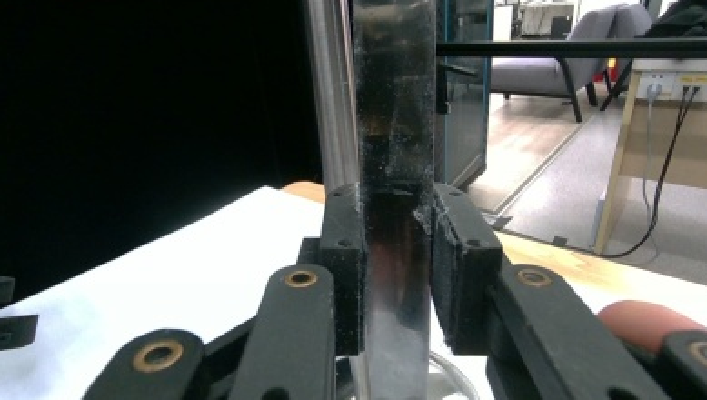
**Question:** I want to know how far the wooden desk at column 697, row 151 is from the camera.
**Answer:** 115.4 centimeters

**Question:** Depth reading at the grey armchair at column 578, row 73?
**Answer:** 307.0 centimeters

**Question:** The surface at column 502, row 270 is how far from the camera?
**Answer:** 7.3 centimeters

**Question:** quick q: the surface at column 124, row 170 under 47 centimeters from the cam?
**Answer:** No

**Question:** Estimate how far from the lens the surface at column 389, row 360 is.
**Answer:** 8.6 centimeters

